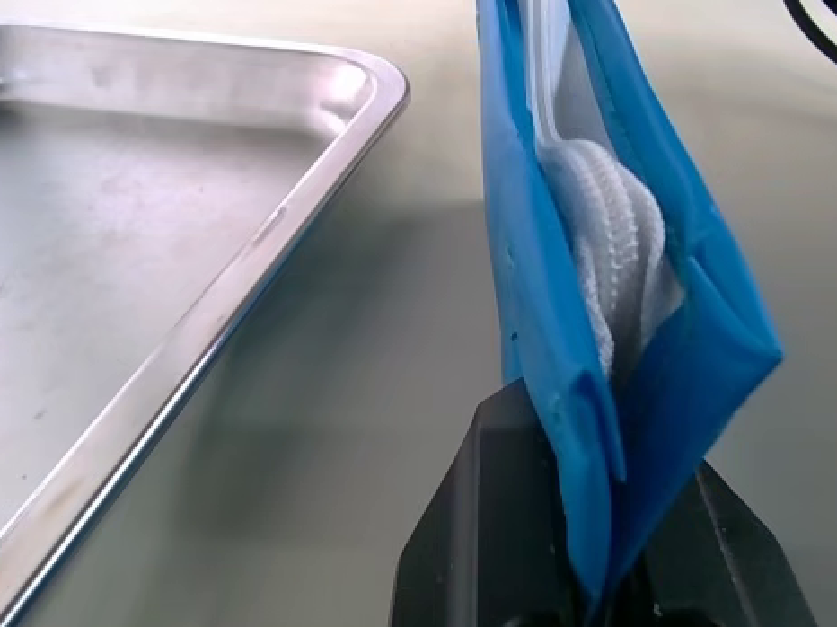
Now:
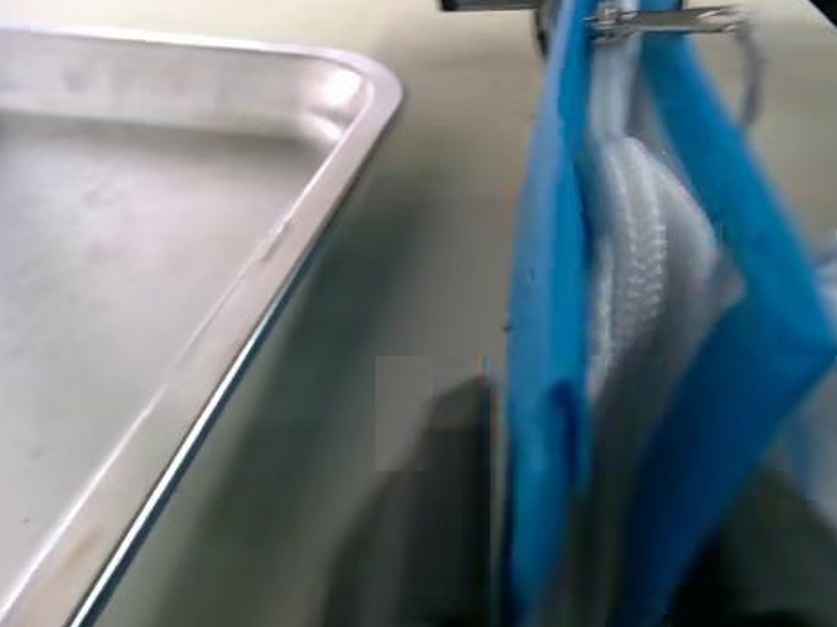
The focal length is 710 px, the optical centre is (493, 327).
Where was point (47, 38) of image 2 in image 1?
[74, 34]
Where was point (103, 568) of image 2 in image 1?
[81, 512]
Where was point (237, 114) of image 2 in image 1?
[251, 109]
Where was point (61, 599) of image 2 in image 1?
[42, 537]
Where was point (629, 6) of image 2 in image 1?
moved
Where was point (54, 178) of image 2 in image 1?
[75, 167]
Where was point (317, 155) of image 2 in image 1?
[320, 146]
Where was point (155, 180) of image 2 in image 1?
[169, 170]
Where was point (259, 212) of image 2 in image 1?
[264, 202]
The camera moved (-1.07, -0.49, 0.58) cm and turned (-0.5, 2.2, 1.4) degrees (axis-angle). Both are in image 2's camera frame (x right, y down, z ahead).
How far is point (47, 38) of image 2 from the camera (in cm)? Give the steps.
In image 1: (74, 34)
Lens distortion: too large to triangulate
Depth ≈ 25.5 cm
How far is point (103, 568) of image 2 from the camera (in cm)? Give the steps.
In image 1: (81, 512)
Lens distortion: small
With the camera's turn undone = (81, 512) rotated by (0.5, -2.2, -1.4) degrees = (49, 520)
Disparity in x = 49 − 103 = -54 px
Pixels from centre = 49 − 493 = -444 px
Depth = (focal length × move right − pixels from centre × move ahead) ÷ disparity = (710 × (-1.07) − (-444) × 0.58) ÷ (-54) = (-759.7 − (-257.52)) ÷ (-54) = -502.18 ÷ (-54) = 9.3 cm
